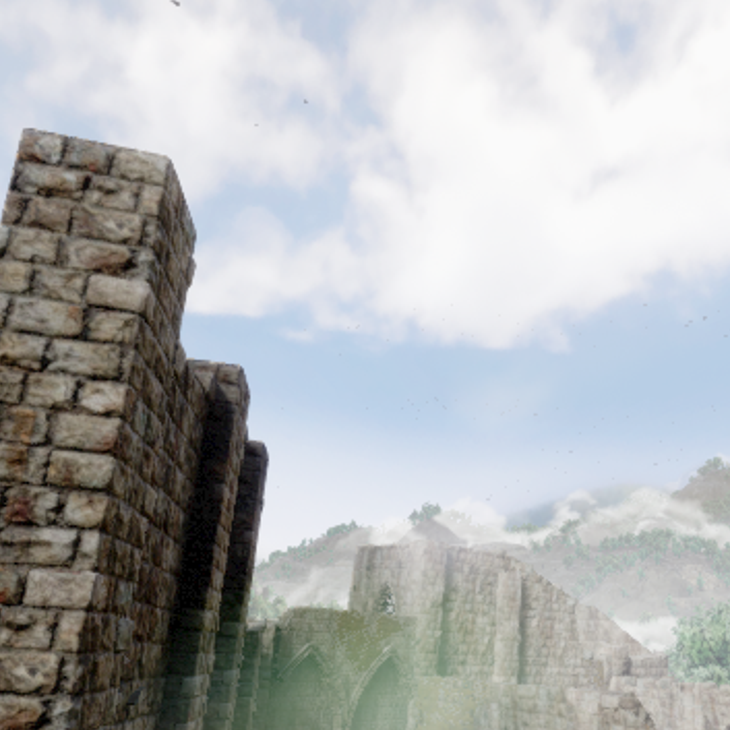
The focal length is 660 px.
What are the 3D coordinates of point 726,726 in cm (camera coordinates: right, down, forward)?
(1777, 1782, 2784)

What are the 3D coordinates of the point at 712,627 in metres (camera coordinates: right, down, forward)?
(25.63, 19.38, 43.03)

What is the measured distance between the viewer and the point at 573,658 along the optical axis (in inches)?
1295

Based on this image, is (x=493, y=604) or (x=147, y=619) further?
(x=493, y=604)

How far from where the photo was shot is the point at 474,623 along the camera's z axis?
30.0 meters

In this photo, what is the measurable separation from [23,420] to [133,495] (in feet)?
3.62

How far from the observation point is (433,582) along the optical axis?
28998 mm

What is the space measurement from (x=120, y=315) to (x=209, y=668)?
274 inches

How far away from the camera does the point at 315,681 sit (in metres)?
24.5

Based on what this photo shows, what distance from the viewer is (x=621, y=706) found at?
1890 centimetres

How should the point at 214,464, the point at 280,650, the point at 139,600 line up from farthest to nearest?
the point at 280,650 → the point at 214,464 → the point at 139,600

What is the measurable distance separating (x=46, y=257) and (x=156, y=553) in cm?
405

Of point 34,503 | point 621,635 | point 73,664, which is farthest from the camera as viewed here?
point 621,635

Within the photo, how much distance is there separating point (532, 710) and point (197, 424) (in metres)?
18.0

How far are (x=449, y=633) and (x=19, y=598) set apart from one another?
87.2 feet

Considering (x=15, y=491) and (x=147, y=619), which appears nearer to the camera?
(x=15, y=491)

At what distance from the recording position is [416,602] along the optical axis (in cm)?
2855

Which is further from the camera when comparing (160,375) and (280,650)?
(280,650)

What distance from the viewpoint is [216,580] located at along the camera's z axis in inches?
433

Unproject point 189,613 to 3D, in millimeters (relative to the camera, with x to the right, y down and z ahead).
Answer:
(-2618, 3866, 10246)

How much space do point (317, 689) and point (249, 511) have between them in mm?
13173

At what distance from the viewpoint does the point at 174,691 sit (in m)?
9.85

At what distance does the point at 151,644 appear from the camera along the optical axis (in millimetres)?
9048
